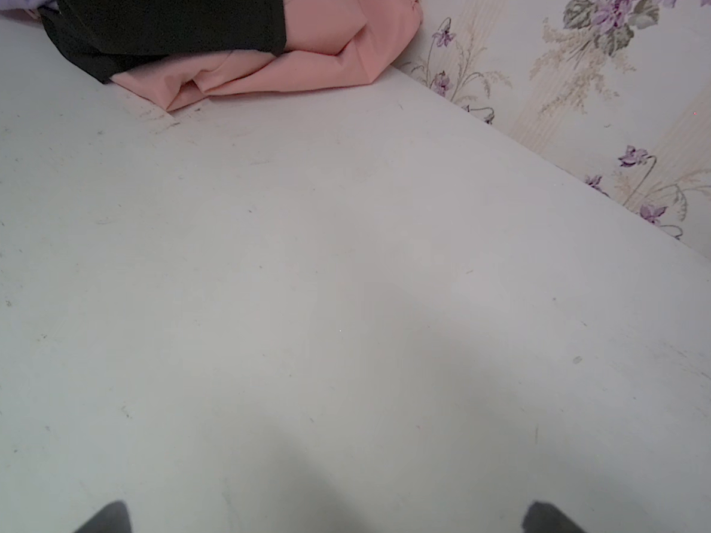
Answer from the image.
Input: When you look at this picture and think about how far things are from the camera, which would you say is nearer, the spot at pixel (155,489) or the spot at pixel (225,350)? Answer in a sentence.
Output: The spot at pixel (155,489) is nearer.
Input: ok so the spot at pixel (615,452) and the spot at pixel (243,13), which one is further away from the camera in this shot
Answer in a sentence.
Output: The spot at pixel (243,13) is farther.
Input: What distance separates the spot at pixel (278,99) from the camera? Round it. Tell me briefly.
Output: Close to 0.37 m.
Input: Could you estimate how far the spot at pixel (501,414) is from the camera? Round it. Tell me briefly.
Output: Roughly 0.22 m.
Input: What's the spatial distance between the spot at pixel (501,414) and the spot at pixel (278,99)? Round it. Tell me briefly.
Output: roughly 0.31 m
